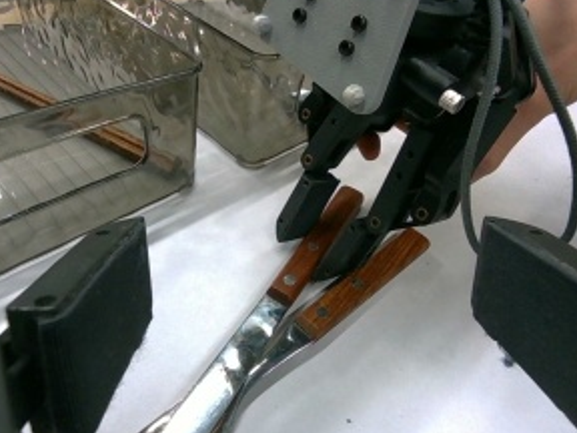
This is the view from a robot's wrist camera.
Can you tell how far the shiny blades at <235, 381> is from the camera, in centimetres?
~17.2 cm
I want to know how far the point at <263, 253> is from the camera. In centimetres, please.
~23.2 cm
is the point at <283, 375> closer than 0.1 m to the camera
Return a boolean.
false
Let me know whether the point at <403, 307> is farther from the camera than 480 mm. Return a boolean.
false
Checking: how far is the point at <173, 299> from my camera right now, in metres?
~0.202 m
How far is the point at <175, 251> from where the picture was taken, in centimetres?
~22.3 cm
